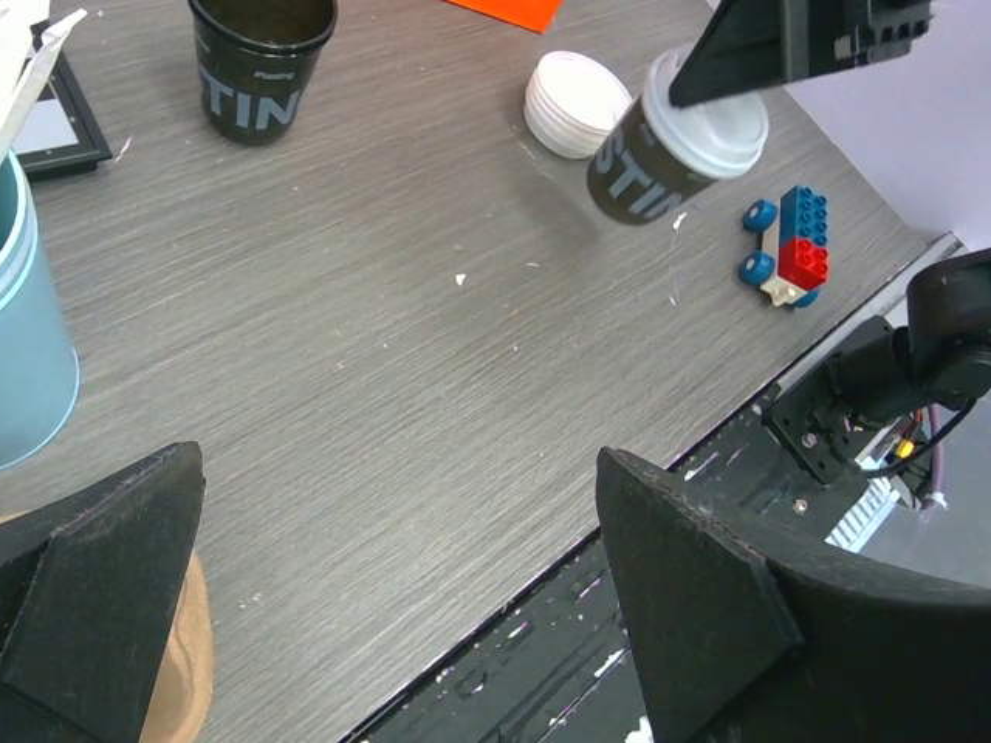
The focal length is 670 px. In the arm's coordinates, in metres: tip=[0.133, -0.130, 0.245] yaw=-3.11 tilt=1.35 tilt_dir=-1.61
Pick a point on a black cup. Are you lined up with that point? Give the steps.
Black cup: at (260, 58)
Where the gripper would land if it went straight down: (264, 601)
Offset right in the picture ~ -0.041 m
Offset up in the picture ~ 0.288 m
Picture right, in the arm's axes = (cos(yaw), sin(yaw)) = (cos(-3.11), sin(-3.11)) = (-1.000, -0.032)
Picture up, in the arm's axes = (-sin(yaw), cos(yaw)) = (0.032, -1.000)
Move = offset right * picture right + offset up * picture up = -0.041 * (-1.000, -0.032) + 0.288 * (0.032, -1.000) = (0.050, -0.287) m
Target = tip + move = (0.133, -0.130) + (0.050, -0.287) = (0.183, -0.417) m
Length of the move = sqrt(0.050**2 + (-0.287)**2) = 0.291 m
Lined up (within 0.02 m)? 0.291 >= 0.02, so no
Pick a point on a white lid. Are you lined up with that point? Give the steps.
White lid: at (711, 132)
Where the gripper would land if it went straight down: (264, 601)
Offset right in the picture ~ 0.222 m
Offset up in the picture ~ 0.257 m
Picture right, in the arm's axes = (cos(yaw), sin(yaw)) = (cos(-3.11), sin(-3.11)) = (-1.000, -0.032)
Picture up, in the arm's axes = (-sin(yaw), cos(yaw)) = (0.032, -1.000)
Move = offset right * picture right + offset up * picture up = 0.222 * (-1.000, -0.032) + 0.257 * (0.032, -1.000) = (-0.214, -0.264) m
Target = tip + move = (0.133, -0.130) + (-0.214, -0.264) = (-0.081, -0.394) m
Length of the move = sqrt((-0.214)**2 + (-0.264)**2) = 0.340 m
Lined up (within 0.02 m)? 0.340 >= 0.02, so no
